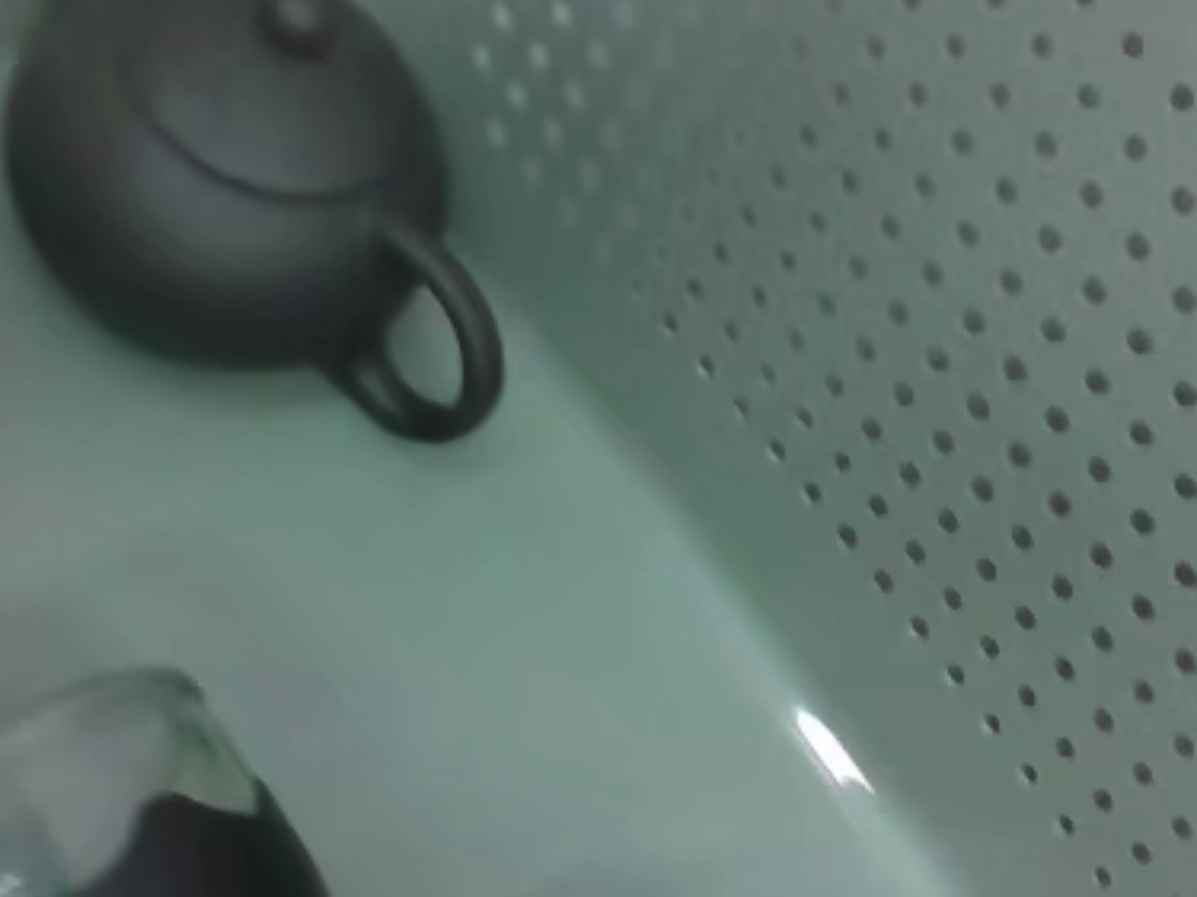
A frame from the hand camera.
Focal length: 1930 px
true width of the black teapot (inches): 3
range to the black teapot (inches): 13
